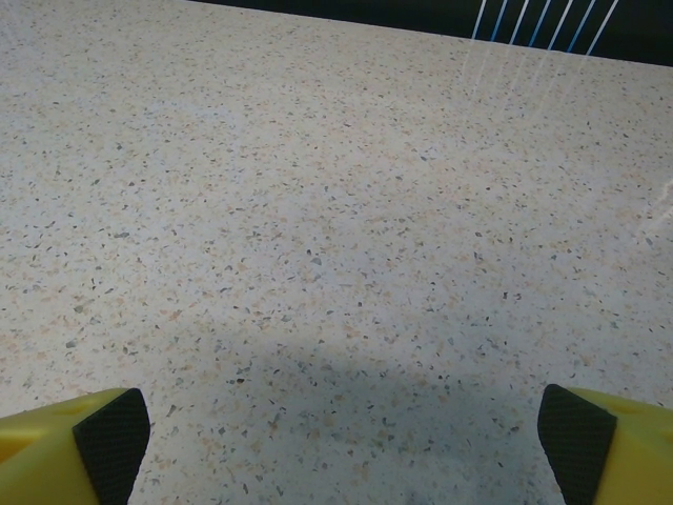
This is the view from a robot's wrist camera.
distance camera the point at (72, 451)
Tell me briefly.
Maybe 6.9 centimeters.

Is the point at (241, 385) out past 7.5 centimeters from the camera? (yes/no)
Yes.

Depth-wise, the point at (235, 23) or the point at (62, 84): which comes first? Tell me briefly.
The point at (62, 84), I think.

